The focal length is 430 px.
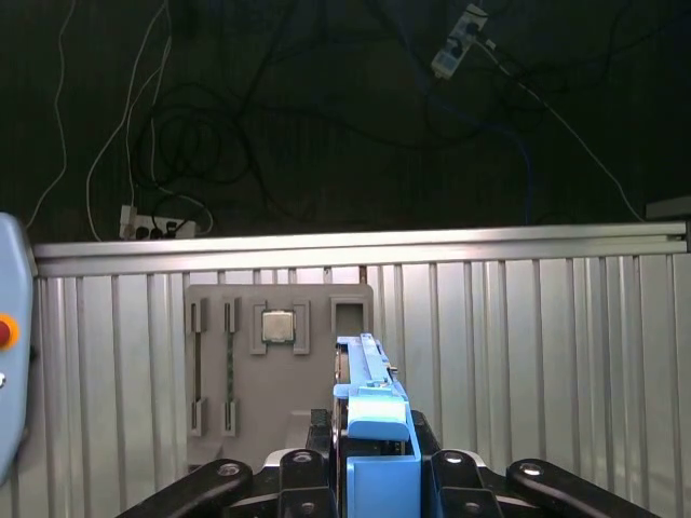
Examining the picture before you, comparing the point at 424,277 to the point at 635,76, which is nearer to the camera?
the point at 424,277

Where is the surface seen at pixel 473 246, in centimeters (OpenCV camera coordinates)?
(14.6, -2.1, 48.9)

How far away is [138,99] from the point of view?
1.32 m

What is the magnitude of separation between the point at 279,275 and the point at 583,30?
55.83 inches

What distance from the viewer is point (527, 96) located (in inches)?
52.83

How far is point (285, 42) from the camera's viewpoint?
51.90 inches

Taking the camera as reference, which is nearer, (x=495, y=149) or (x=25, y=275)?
(x=25, y=275)

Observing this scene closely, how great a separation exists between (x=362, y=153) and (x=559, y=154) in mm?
630

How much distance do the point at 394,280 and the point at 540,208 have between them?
1.05m

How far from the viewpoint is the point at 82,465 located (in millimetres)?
476

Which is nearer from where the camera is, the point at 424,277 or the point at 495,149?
the point at 424,277

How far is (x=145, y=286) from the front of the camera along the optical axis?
18.82 inches

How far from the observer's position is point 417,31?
52.15 inches

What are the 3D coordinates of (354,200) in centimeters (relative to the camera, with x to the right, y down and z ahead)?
(2.8, -20.0, 132.6)

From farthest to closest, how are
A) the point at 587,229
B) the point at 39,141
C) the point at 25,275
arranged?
1. the point at 39,141
2. the point at 587,229
3. the point at 25,275

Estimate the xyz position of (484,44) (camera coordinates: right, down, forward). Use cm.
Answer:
(43.6, -69.2, 133.2)

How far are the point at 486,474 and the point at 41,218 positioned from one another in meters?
1.56

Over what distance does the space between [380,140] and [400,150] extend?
68 millimetres

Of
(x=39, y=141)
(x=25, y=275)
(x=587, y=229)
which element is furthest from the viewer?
(x=39, y=141)

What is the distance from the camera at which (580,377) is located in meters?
0.49

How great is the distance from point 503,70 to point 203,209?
1038 millimetres

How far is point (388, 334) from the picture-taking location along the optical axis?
0.49m

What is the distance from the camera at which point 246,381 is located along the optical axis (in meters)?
0.47
